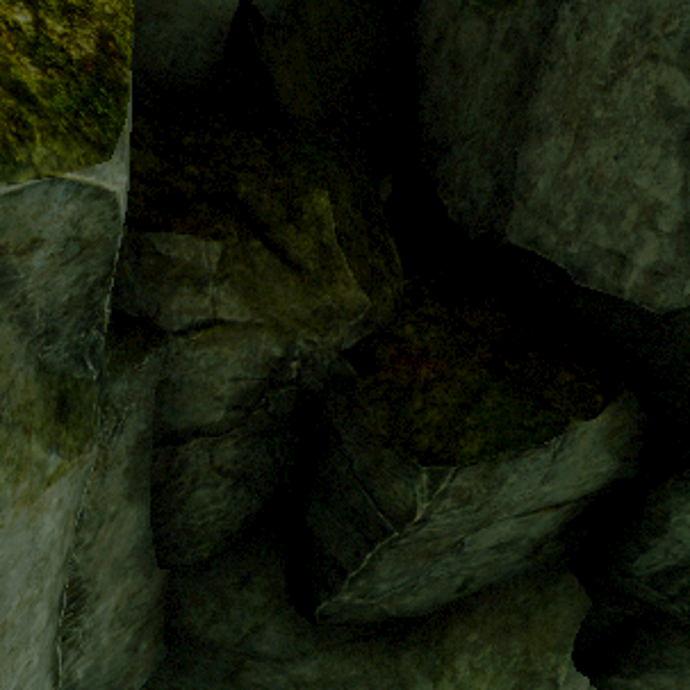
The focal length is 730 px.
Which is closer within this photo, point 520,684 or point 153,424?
point 153,424

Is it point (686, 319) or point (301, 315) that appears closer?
point (686, 319)

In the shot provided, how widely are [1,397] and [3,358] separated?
12 cm

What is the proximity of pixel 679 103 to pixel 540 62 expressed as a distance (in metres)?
0.95

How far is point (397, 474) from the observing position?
11.5 ft

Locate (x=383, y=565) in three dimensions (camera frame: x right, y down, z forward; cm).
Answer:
(18, 114, 422)

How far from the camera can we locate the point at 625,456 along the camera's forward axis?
4320 mm

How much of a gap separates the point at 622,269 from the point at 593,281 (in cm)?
16

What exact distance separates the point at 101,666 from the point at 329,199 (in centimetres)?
308

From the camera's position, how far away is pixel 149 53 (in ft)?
11.1

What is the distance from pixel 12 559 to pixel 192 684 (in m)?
3.54

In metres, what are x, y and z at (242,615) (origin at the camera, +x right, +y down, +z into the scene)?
(-0.67, 1.63, 4.89)

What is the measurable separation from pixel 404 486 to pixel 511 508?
3.14ft

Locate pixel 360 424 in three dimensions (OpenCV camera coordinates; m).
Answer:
(0.06, 0.35, 3.64)

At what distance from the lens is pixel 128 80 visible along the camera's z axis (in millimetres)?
2371

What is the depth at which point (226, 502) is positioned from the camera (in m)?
4.36

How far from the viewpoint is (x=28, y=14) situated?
2.19 m

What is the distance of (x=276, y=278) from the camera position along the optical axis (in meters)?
3.56

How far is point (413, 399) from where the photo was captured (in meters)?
3.58

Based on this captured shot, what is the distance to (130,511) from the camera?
3.93 metres

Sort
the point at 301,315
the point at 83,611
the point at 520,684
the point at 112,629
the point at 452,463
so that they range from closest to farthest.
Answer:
1. the point at 452,463
2. the point at 301,315
3. the point at 83,611
4. the point at 112,629
5. the point at 520,684

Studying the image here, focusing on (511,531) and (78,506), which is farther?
(511,531)

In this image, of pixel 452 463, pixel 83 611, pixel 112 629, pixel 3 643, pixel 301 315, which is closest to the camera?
pixel 3 643
